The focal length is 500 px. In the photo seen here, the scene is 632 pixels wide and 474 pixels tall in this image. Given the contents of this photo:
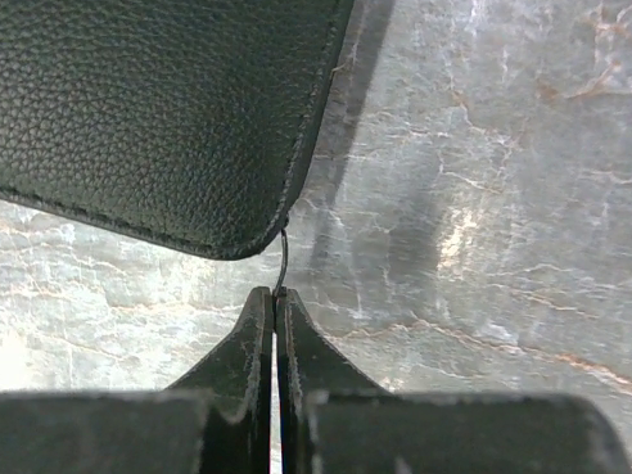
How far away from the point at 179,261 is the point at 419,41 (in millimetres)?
100

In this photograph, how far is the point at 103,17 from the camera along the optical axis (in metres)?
0.126

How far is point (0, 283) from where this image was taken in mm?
178

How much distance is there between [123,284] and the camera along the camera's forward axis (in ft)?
0.558

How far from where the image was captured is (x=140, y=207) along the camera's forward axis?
0.446 ft

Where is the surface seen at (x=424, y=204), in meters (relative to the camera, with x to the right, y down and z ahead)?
(0.032, -0.009, 0.149)

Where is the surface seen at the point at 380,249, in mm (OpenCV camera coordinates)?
(19, 4, 154)

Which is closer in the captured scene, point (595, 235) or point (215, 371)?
point (215, 371)

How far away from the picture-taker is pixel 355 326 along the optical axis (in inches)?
6.34

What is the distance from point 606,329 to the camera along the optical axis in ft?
0.491

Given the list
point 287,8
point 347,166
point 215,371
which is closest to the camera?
point 215,371

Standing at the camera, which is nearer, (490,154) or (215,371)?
(215,371)

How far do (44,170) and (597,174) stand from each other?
151 mm

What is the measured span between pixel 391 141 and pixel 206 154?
5.3 cm

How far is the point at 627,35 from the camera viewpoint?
13.2 centimetres

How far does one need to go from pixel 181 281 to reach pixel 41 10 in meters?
0.089

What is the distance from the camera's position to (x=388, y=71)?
0.467 ft

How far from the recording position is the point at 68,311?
17.6 cm

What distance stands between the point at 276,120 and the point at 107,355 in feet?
0.355

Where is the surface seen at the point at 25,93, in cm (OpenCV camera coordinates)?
(-7.8, -3.8, 12.8)

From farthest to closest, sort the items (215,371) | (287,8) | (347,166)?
(347,166)
(287,8)
(215,371)

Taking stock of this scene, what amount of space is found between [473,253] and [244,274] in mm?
71

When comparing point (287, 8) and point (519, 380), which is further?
point (519, 380)
